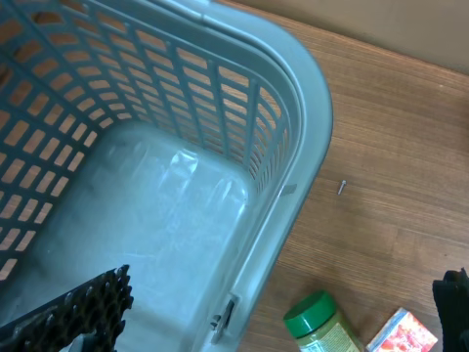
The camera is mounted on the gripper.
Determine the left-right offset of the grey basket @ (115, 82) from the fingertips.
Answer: left by 18.2 cm
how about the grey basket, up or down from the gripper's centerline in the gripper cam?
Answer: up
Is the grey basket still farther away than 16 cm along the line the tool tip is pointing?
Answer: yes
